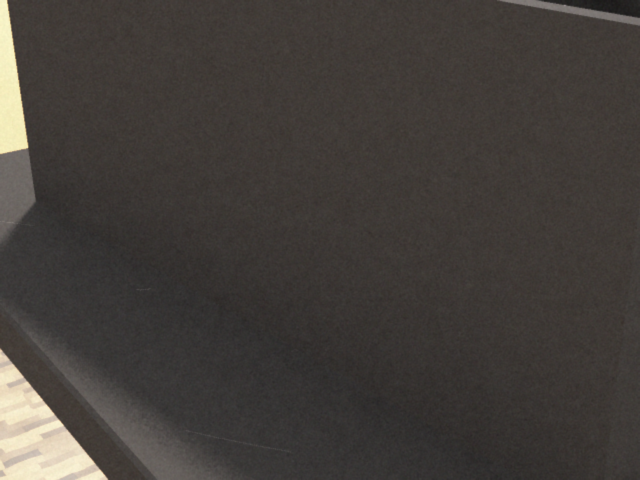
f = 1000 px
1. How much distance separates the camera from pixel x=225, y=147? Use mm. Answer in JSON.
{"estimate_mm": 446}
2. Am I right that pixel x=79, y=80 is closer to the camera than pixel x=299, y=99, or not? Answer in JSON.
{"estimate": false}
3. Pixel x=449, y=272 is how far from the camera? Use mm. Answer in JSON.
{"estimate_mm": 364}
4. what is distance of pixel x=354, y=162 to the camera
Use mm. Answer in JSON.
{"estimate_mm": 385}
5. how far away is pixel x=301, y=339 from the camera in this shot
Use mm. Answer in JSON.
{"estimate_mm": 446}
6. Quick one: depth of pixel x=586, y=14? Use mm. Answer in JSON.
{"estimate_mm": 292}
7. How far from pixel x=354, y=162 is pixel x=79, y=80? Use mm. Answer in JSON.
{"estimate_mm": 207}
